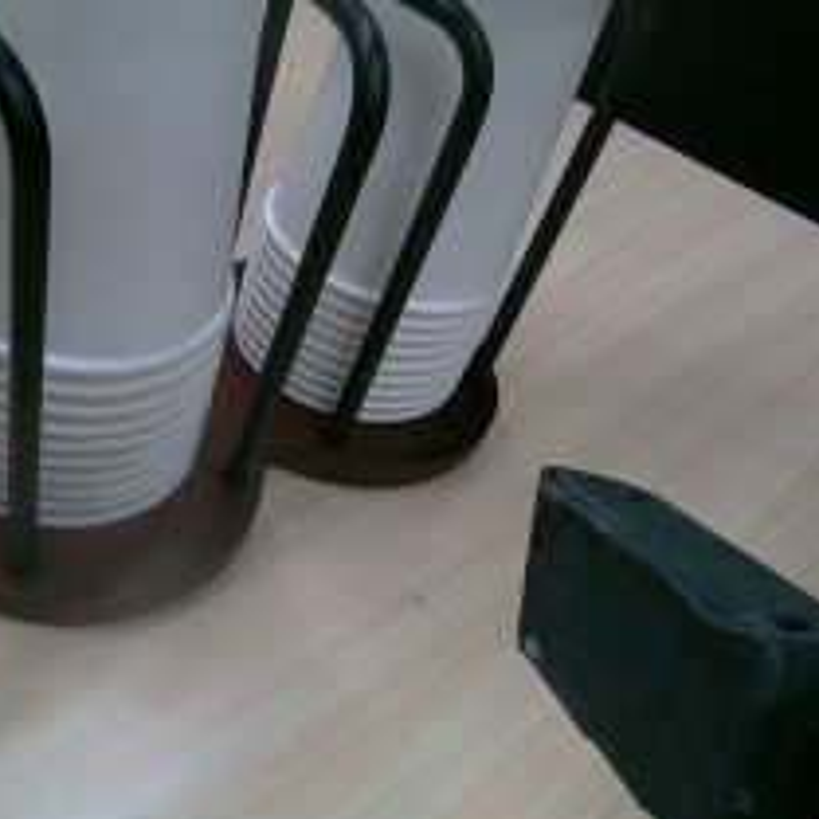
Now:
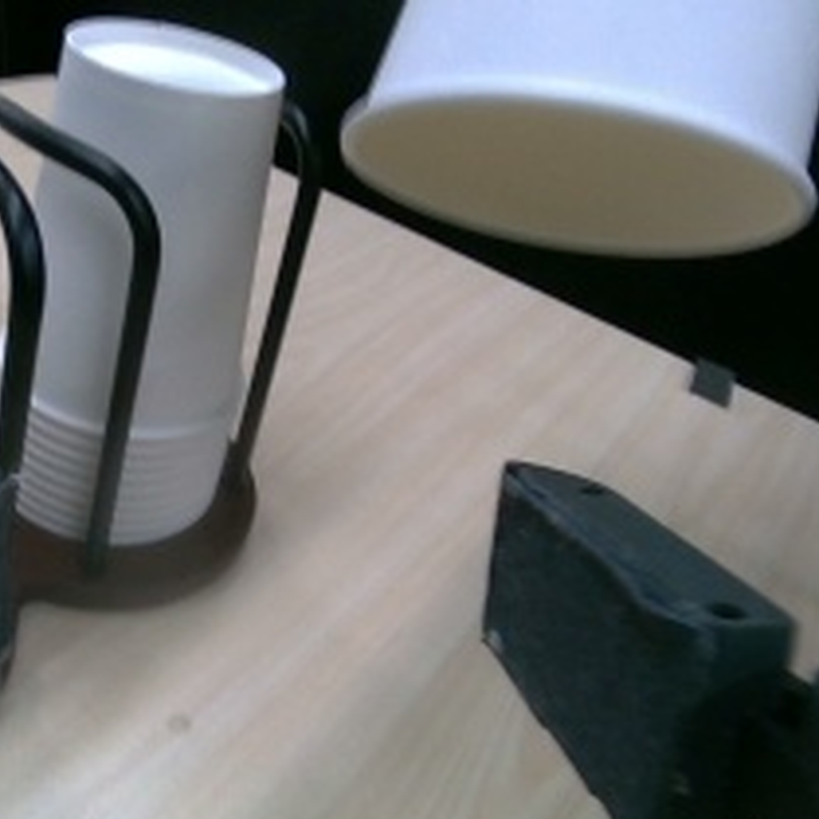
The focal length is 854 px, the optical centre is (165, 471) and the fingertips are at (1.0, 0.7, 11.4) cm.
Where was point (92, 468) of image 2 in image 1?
[356, 337]
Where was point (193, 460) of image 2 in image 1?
[461, 341]
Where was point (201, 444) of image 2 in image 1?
[472, 325]
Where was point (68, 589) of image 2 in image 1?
[310, 457]
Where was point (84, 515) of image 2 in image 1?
[337, 386]
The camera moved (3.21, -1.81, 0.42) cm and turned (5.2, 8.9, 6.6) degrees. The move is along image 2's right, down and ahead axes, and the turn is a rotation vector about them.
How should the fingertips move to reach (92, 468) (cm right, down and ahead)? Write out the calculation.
Same point in image 1: (356, 337)
Lens distortion: small
Without the rotation = (356, 337) rotated by (-5.2, -8.9, -6.6) degrees = (208, 405)
Disparity in x = 208 - 92 = 116 px
Pixels from centre = 208 - 165 = 43 px
Depth = (focal length · move right - pixels from centre · move ahead) / disparity = (854 · 3.21 - 43 · 0.42) / 116 = (2741.34 - 18.06) / 116 = 2723.28 / 116 = 23.5 cm
Right of the camera = (x - centre x) · depth / focal length = (92 - 165) · 23.5 / 854 = -2.0 cm
Down from the camera = (y - centre y) · depth / focal length = (468 - 471) · 23.5 / 854 = -0.1 cm
From the fingertips = (right, down, depth) - fingertips = (-2.0, -0.1, 23.5) - (1.0, 0.7, 11.4) = (-3.0, -0.8, 12.1) cm
If I closed now, would that point be between the fingertips? no
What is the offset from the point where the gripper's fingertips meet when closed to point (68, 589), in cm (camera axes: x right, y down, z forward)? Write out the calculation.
Same point in image 1: (310, 457)
Lens distortion: small
Without the rotation = (310, 457) rotated by (-5.2, -8.9, -6.6) degrees = (178, 525)
Disparity in x = 178 - 68 = 110 px
Pixels from centre = 178 - 165 = 13 px
Depth = (focal length · move right - pixels from centre · move ahead) / disparity = (854 · 3.21 - 13 · 0.42) / 110 = (2741.34 - 5.46) / 110 = 2735.88 / 110 = 24.9 cm
Right of the camera = (x - centre x) · depth / focal length = (68 - 165) · 24.9 / 854 = -2.8 cm
Down from the camera = (y - centre y) · depth / focal length = (589 - 471) · 24.9 / 854 = 3.4 cm
From the fingertips = (right, down, depth) - fingertips = (-2.8, 3.4, 24.9) - (1.0, 0.7, 11.4) = (-3.8, 2.7, 13.5) cm
If I closed now, would that point be between the fingertips? no
